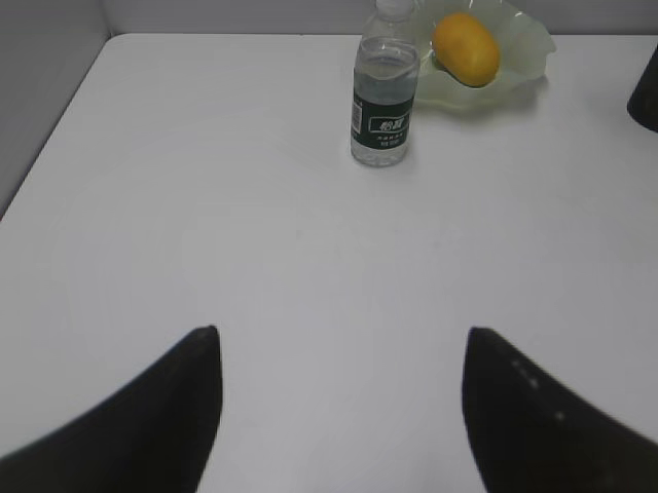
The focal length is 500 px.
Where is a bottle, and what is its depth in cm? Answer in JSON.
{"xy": [387, 62], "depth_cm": 44.0}
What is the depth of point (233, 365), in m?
0.37
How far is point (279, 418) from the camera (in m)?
0.34
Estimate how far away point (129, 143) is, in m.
0.54
